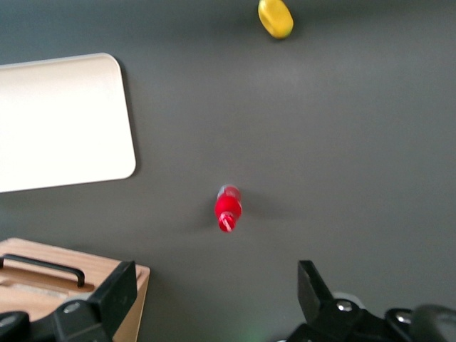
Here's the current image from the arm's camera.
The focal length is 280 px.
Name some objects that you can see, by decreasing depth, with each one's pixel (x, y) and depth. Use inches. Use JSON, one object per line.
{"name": "white tray", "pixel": [64, 121], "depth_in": 23.5}
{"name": "yellow mango", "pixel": [274, 16], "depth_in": 21.1}
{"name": "red bottle", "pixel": [228, 209], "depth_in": 19.8}
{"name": "wooden box", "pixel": [37, 291], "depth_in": 18.2}

